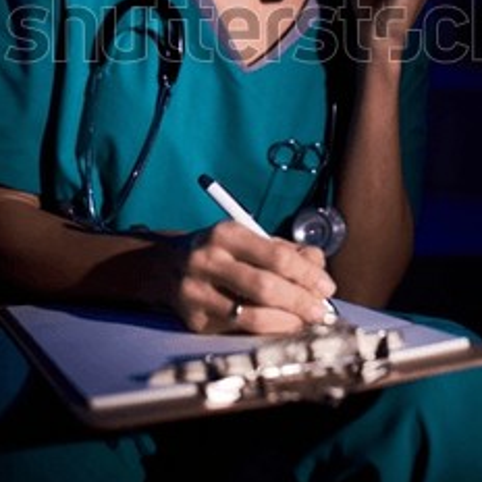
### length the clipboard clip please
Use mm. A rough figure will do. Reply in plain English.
End to end, the clipboard clip spans about 155 millimeters.

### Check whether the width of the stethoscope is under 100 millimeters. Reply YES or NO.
NO.

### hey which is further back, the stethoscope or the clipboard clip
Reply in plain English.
Of the pair the stethoscope and the clipboard clip, the one farther out is the stethoscope.

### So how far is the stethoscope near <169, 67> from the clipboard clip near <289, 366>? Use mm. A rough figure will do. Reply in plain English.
distance from the stethoscope near <169, 67> to the clipboard clip near <289, 366> is roughly 329 millimeters

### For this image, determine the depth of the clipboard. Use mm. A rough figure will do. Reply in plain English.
The clipboard has a depth from the camera of 990 millimeters.

